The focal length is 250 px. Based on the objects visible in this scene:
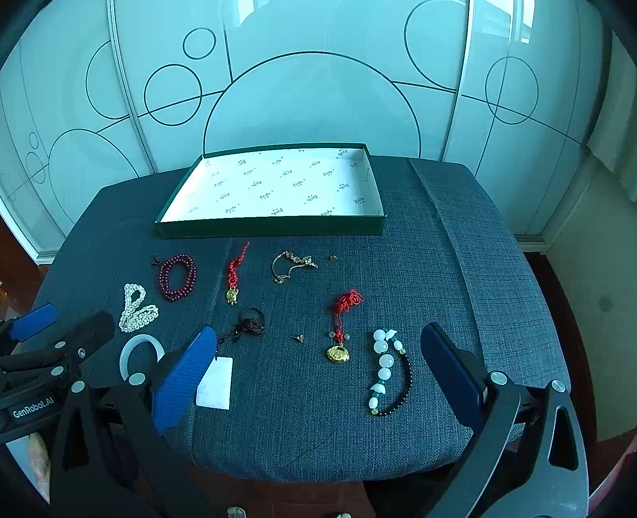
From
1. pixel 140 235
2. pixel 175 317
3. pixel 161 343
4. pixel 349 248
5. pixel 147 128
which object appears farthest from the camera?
pixel 147 128

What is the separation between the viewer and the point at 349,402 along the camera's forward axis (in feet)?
0.647

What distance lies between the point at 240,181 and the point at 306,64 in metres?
0.256

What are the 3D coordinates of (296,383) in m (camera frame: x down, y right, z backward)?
(0.116, -0.020, -0.210)

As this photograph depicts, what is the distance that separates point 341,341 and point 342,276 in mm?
82

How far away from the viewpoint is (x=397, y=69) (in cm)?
35.3

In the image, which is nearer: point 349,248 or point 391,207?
point 349,248

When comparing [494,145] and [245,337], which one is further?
[494,145]

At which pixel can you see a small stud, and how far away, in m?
(298, 338), 0.238 m

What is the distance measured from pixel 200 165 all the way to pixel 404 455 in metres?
0.551

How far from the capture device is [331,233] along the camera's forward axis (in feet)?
1.064

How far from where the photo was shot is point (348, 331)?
24.3cm

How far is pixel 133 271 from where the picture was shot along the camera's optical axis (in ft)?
0.970

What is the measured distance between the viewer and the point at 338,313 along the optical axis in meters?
0.251

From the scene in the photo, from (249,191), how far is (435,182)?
337mm

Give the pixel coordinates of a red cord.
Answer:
(338,347)

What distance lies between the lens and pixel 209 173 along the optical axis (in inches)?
17.51

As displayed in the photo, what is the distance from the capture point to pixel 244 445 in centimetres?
16.9

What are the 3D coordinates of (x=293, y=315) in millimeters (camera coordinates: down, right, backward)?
(60, -26, -256)
